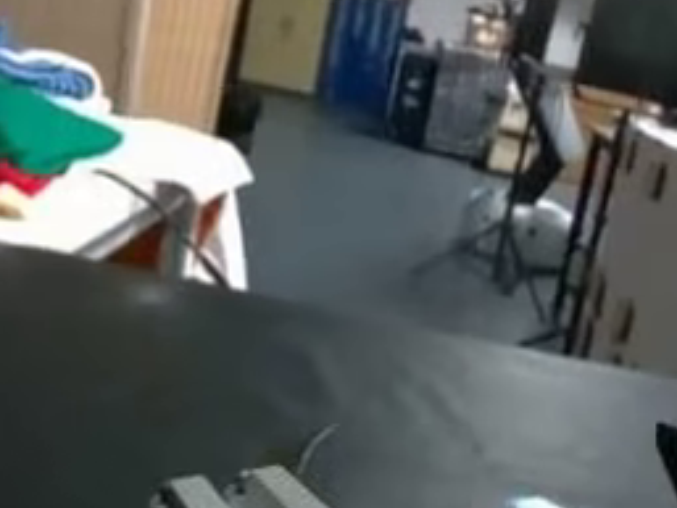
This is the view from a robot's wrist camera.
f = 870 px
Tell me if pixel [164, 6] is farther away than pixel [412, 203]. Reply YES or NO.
NO
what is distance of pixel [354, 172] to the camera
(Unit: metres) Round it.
From the lens, pixel [354, 172] is about 5.1 meters away.
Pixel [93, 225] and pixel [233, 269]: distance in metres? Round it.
The distance from pixel [93, 225] to pixel [233, 269] is 0.5 meters.
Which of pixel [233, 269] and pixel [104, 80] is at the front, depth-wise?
Between pixel [233, 269] and pixel [104, 80], the lens is nearest to pixel [233, 269].
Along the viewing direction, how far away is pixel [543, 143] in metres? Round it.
The image puts pixel [543, 143] at a depth of 3.7 meters.
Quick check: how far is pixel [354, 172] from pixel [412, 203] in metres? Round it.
Between pixel [354, 172] and pixel [412, 203], the distance is 0.6 meters.
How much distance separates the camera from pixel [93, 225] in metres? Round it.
The camera is separated from pixel [93, 225] by 0.8 meters.
